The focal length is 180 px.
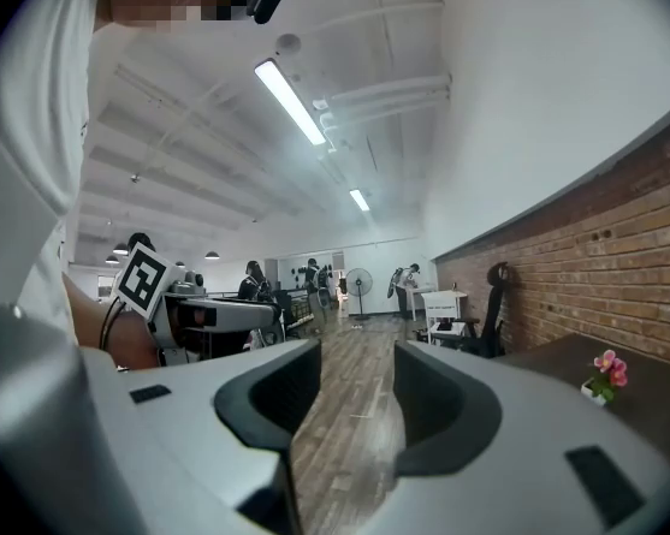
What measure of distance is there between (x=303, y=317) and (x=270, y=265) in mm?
1727

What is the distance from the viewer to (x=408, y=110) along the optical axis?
1.322 meters

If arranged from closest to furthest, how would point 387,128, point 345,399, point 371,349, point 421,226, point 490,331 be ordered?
point 490,331, point 345,399, point 387,128, point 371,349, point 421,226

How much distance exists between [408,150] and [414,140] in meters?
0.266

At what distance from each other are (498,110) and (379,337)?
354.3cm

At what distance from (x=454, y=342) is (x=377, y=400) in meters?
0.924

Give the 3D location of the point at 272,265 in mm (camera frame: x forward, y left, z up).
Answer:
(4980, 1745, 53)

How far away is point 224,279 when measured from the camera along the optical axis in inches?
187.78

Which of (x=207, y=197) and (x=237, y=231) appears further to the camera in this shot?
(x=237, y=231)

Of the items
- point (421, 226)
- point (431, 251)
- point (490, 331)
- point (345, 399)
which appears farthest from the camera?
point (421, 226)

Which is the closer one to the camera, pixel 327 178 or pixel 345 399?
pixel 345 399

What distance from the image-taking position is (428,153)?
242.4cm

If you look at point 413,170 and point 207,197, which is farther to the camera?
point 207,197

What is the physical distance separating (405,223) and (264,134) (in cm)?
399.6

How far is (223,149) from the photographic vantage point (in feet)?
7.991

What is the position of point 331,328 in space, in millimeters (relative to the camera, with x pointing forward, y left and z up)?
(4279, 100, -1474)

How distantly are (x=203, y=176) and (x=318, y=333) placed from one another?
4.032 m

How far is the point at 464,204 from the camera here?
151.4 centimetres

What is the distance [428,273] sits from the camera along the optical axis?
4.373 meters

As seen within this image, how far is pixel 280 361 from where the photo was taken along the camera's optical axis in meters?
0.075

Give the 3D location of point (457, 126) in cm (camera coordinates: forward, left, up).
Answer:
(116.2, -111.4, 130.0)

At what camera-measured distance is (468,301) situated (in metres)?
2.114

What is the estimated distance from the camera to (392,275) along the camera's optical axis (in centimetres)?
469.5
